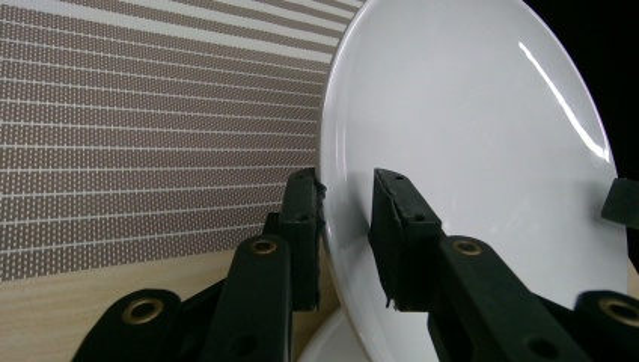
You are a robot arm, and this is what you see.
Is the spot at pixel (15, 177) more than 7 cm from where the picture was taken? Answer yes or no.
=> Yes.
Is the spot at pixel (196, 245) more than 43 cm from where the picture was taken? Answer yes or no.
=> No.
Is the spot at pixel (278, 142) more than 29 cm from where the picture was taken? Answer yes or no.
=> No.
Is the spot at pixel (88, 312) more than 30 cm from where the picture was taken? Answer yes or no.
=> No.
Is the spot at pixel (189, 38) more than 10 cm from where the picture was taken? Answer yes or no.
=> Yes.
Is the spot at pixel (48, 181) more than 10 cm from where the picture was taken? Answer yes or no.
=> Yes.
